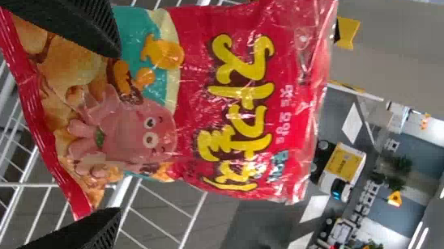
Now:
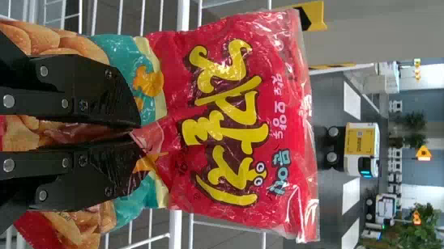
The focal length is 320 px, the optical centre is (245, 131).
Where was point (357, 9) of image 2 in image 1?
[387, 44]
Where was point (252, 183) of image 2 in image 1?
moved
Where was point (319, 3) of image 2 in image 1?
[355, 23]
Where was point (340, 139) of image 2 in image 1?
[326, 154]
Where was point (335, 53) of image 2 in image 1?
[352, 75]
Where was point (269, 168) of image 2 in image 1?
moved
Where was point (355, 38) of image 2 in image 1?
[375, 69]
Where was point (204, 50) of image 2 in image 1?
moved
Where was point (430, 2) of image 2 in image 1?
out of view
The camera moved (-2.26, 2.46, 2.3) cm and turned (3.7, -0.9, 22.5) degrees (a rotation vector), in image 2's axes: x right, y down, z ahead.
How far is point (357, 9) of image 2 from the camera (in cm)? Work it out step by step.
Same point in image 1: (387, 44)
Lens distortion: small
With the camera's turn undone = (387, 44) rotated by (-3.7, 0.9, -22.5) degrees = (350, 17)
Parallax in y = 17 - 9 = 8 px, too small to triangulate
Estimated depth ≈ 125.0 cm
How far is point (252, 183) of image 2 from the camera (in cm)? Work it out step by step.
Same point in image 1: it moved, so can't triangulate
Estimated depth ≈ 20.1 cm
